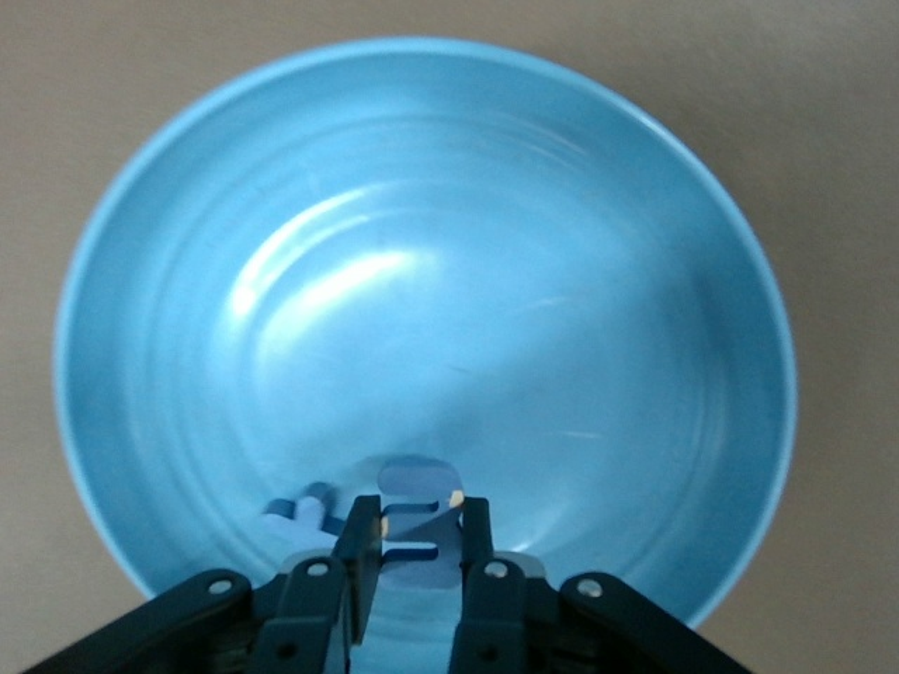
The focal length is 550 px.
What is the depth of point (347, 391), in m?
0.17
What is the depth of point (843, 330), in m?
0.16
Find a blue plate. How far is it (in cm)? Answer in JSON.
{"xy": [391, 249], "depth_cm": 15.6}
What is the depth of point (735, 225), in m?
0.13
